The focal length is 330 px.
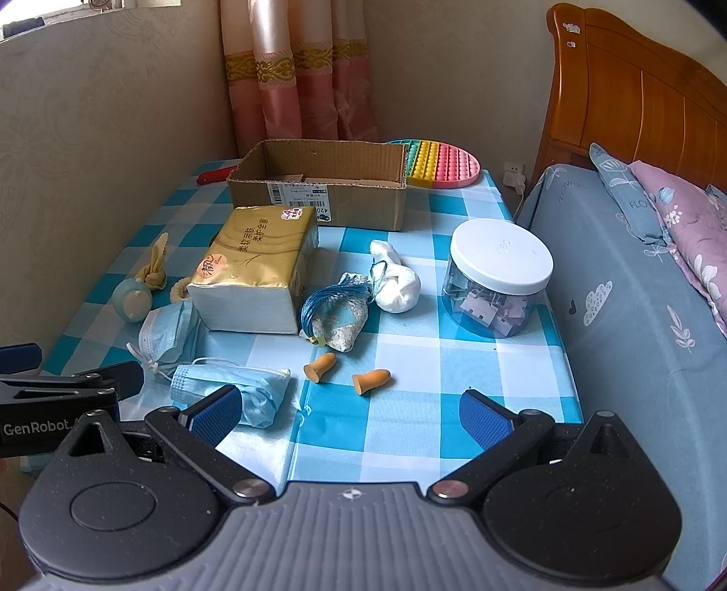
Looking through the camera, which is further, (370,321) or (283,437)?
(370,321)

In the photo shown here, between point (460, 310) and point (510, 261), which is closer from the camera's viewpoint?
point (510, 261)

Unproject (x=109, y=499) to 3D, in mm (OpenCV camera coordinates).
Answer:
(-45, 35, 43)

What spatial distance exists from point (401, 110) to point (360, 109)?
7.83 inches

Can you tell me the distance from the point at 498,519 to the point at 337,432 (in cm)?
20.6

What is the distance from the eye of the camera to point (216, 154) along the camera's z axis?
0.65 metres

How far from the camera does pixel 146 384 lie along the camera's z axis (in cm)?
26.7

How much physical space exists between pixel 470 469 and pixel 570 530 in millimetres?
27

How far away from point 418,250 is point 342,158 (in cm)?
20.3

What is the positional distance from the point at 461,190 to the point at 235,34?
0.58 metres

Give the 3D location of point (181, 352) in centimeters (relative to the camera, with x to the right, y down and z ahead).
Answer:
(-14.2, 3.4, 25.7)

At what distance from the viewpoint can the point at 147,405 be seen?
252 mm

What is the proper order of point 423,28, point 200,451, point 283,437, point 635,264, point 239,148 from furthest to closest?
point 423,28 > point 239,148 > point 635,264 > point 283,437 > point 200,451

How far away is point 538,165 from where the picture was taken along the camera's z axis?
1005 millimetres

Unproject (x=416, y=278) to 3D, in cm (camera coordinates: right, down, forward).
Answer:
(5.9, -3.0, 30.3)

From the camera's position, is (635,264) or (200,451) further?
(635,264)

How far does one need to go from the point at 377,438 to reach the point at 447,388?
0.236 ft

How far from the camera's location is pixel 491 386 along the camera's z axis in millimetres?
263

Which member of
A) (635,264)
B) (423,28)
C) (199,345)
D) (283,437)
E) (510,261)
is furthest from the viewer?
(423,28)

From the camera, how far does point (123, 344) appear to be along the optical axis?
298mm

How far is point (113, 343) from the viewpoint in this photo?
0.30m

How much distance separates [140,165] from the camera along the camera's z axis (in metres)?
0.42

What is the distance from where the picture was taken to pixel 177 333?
264mm
